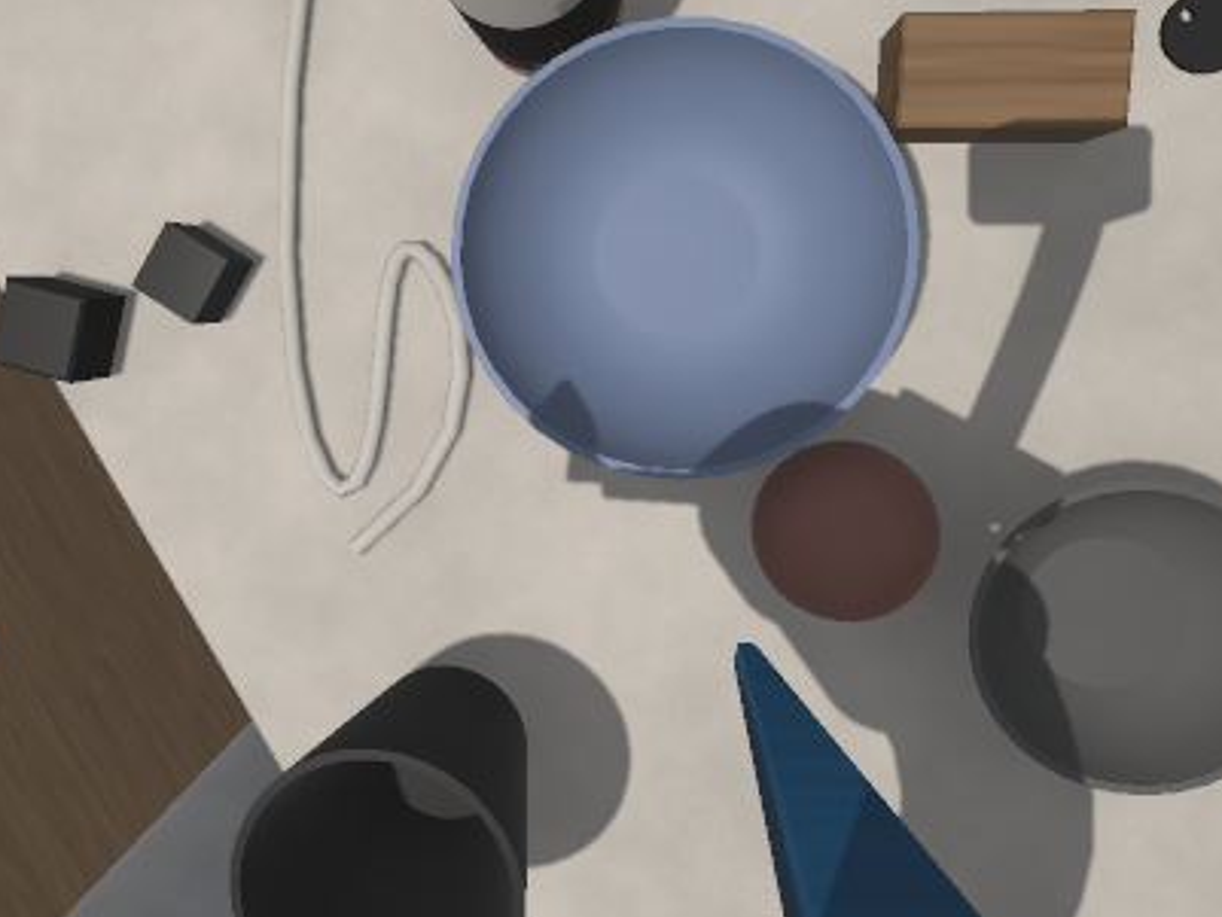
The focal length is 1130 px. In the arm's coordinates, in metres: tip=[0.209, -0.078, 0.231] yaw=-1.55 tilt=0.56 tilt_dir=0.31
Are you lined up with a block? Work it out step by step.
Block: at (193, 272)
Where the gripper would land: (554, 417)
Offset right in the image ≈ -0.124 m
Offset up in the image ≈ 0.048 m
Image right, in the arm's axes = (cos(yaw), sin(yaw)) = (cos(-1.55), sin(-1.55)) = (0.021, -1.000)
Image up, in the arm's axes = (-sin(yaw), cos(yaw)) = (1.000, 0.021)
Move = offset right × image right + offset up × image up = -0.124 × (0.021, -1.000) + 0.048 × (1.000, 0.021) = (0.045, 0.125) m
Target = tip + move = (0.209, -0.078) + (0.045, 0.125) = (0.254, 0.047) m
Distance to move = √(0.045² + 0.125²) = 0.133 m
Lined up (within 0.02 m)? 0.133 ≥ 0.02, so no
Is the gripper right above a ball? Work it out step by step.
Ball: at (845, 531)
Where the gripper would land: (554, 417)
Offset right in the image ≈ 0.092 m
Offset up in the image ≈ -0.022 m
Image right, in the arm's axes = (cos(yaw), sin(yaw)) = (cos(-1.55), sin(-1.55)) = (0.021, -1.000)
Image up, in the arm's axes = (-sin(yaw), cos(yaw)) = (1.000, 0.021)
Move = offset right × image right + offset up × image up = 0.092 × (0.021, -1.000) + (-0.022) × (1.000, 0.021) = (-0.020, -0.092) m
Target = tip + move = (0.209, -0.078) + (-0.020, -0.092) = (0.189, -0.170) m
Distance to move = √((-0.020)² + (-0.092)²) = 0.094 m
Lined up (within 0.02 m)? 0.094 ≥ 0.02, so no
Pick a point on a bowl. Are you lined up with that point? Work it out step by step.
Bowl: at (684, 248)
Where the gripper would land: (554, 417)
Offset right in the image ≈ 0.042 m
Offset up in the image ≈ 0.060 m
Image right, in the arm's axes = (cos(yaw), sin(yaw)) = (cos(-1.55), sin(-1.55)) = (0.021, -1.000)
Image up, in the arm's axes = (-sin(yaw), cos(yaw)) = (1.000, 0.021)
Move = offset right × image right + offset up × image up = 0.042 × (0.021, -1.000) + 0.060 × (1.000, 0.021) = (0.061, -0.041) m
Target = tip + move = (0.209, -0.078) + (0.061, -0.041) = (0.270, -0.119) m
Distance to move = √(0.061² + (-0.041)²) = 0.073 m
Lined up (within 0.02 m)? 0.073 ≥ 0.02, so no
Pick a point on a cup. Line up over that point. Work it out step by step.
Cup: at (394, 860)
Where the gripper would land: (554, 417)
Offset right in the image ≈ -0.046 m
Offset up in the image ≈ -0.150 m
Image right, in the arm's axes = (cos(yaw), sin(yaw)) = (cos(-1.55), sin(-1.55)) = (0.021, -1.000)
Image up, in the arm's axes = (-sin(yaw), cos(yaw)) = (1.000, 0.021)
Move = offset right × image right + offset up × image up = -0.046 × (0.021, -1.000) + (-0.150) × (1.000, 0.021) = (-0.151, 0.043) m
Target = tip + move = (0.209, -0.078) + (-0.151, 0.043) = (0.058, -0.035) m
Distance to move = √((-0.151)² + 0.043²) = 0.157 m
Lined up already (within 0.02 m)? 0.157 ≥ 0.02, so no
